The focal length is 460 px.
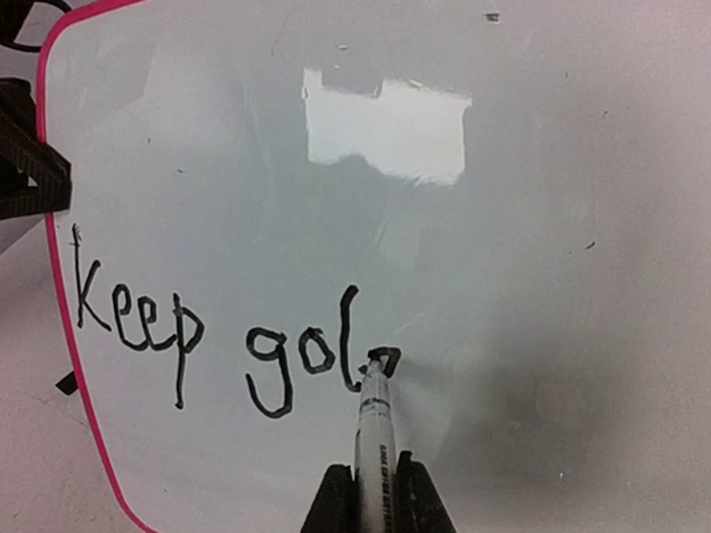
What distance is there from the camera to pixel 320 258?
0.462 ft

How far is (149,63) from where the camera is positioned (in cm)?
14.0

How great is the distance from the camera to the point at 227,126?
0.14 meters

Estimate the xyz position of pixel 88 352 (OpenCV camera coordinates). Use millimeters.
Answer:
(-127, 42, 191)

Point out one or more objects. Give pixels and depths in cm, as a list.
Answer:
- marker [376,429]: 10.7 cm

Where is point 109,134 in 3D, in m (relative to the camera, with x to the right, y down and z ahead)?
(-0.094, -0.049, 0.153)

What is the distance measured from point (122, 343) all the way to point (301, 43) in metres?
0.14

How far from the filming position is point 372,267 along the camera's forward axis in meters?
0.14

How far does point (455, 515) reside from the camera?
0.238 feet

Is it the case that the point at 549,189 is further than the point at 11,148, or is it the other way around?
the point at 11,148

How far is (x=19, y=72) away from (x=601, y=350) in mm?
721

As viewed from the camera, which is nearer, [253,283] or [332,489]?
[332,489]

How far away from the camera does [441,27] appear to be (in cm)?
11.1

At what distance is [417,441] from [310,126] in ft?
0.36

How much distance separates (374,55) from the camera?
11.9 cm

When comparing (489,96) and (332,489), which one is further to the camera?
(489,96)

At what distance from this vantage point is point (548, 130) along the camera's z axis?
0.11 meters

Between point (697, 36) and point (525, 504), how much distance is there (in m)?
0.16
